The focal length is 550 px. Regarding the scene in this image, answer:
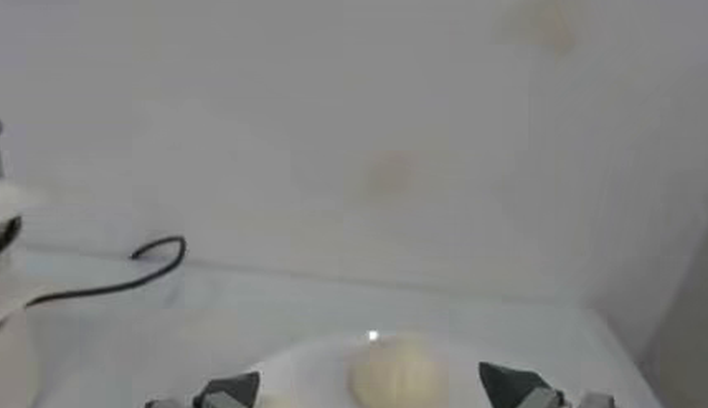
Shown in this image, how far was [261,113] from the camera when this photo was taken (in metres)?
0.625

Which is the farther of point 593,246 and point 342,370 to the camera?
point 593,246

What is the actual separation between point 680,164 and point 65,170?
72.2 centimetres

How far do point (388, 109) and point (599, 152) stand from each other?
0.241 meters

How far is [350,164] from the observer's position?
2.085ft

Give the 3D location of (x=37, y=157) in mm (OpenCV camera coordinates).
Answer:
(-391, -56, 668)

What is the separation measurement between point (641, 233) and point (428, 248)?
0.250 metres

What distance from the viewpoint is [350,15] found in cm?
58.7

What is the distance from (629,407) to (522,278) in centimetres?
20.8

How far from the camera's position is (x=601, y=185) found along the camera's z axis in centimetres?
62.7

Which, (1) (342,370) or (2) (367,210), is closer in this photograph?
(1) (342,370)

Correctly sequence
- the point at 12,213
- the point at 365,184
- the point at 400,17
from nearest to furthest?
the point at 12,213 < the point at 400,17 < the point at 365,184

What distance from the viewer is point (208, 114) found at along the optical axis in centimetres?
63.0

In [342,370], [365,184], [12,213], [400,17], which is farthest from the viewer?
[365,184]

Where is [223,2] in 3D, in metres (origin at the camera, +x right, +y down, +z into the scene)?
(-0.138, -0.211, 0.592)

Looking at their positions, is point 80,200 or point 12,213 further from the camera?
point 80,200

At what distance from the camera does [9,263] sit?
1.204 feet

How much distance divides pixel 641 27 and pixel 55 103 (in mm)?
655

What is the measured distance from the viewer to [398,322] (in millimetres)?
599

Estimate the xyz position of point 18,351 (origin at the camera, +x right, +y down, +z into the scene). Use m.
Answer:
(-0.255, 0.111, 0.399)

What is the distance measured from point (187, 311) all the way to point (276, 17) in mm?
330

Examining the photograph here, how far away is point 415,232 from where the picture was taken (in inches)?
25.82

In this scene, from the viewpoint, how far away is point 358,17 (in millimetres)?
587
